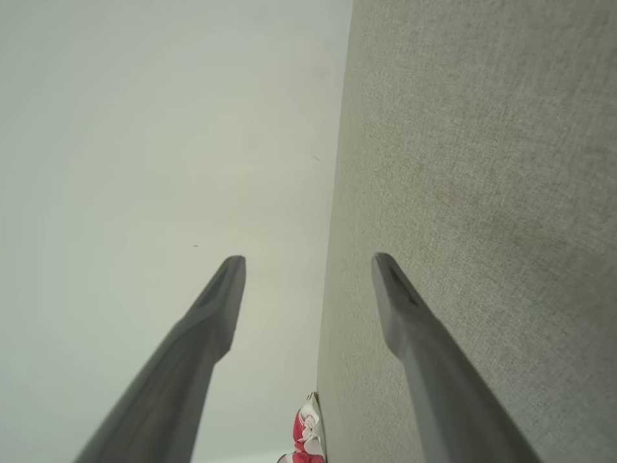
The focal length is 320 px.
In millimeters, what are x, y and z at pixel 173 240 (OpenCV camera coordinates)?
(-290, 21, 692)

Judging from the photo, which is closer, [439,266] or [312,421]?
[439,266]

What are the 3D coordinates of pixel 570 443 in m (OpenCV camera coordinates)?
(0.099, 0.079, 0.105)

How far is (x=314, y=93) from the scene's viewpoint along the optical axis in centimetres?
58.1

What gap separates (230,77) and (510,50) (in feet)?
1.69

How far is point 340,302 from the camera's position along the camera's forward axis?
37.9cm

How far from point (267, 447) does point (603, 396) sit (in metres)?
1.29

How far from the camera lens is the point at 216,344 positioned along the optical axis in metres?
0.08

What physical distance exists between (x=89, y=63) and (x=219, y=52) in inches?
8.28

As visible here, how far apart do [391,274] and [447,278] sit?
0.296 ft

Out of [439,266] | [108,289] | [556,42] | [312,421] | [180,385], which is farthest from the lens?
[108,289]

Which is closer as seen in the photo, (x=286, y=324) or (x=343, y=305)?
(x=343, y=305)

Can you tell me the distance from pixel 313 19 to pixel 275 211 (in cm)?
34.4

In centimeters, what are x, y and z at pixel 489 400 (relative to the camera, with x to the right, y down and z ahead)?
(3.6, 3.3, 5.7)

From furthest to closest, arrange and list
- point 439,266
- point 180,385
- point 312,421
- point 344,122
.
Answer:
point 312,421 → point 344,122 → point 439,266 → point 180,385

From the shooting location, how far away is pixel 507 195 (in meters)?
0.13

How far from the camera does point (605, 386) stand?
3.71 inches

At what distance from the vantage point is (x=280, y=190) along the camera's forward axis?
2.164ft

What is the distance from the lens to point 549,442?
0.371 feet

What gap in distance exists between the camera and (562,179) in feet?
0.36

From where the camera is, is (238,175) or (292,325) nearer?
(238,175)

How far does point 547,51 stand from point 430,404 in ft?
0.42

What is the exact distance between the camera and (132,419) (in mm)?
56
